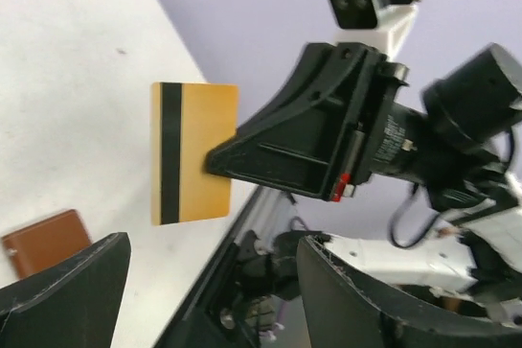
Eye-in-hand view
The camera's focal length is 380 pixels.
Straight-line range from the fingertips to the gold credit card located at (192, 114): 9.7 cm.
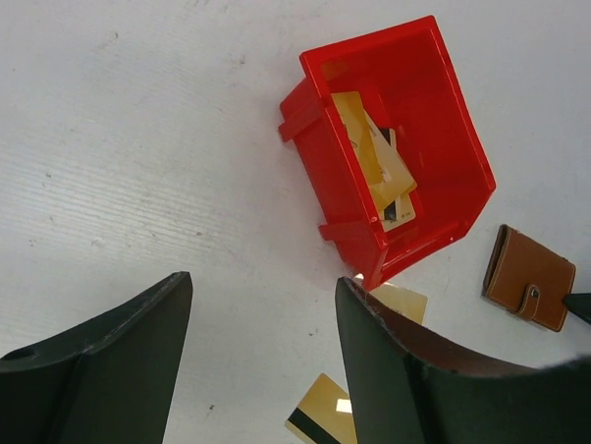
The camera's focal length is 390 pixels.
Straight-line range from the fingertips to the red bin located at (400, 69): 25.1 cm.
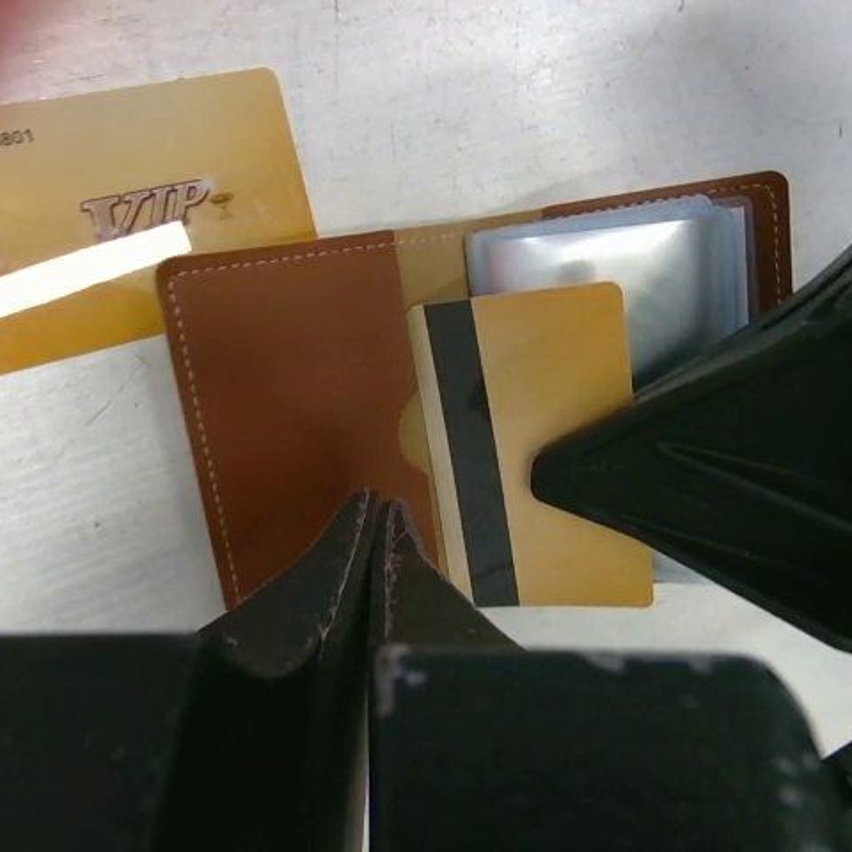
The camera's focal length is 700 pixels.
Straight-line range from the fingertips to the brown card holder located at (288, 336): 5.2 cm.
